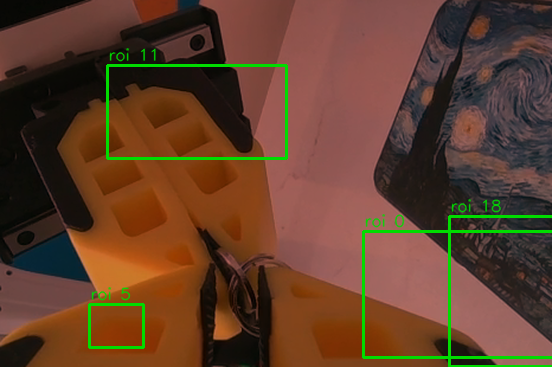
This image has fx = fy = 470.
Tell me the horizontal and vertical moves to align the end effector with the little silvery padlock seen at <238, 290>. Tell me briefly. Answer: The move is 0.0 centimeters right and 0.1 centimeters down.
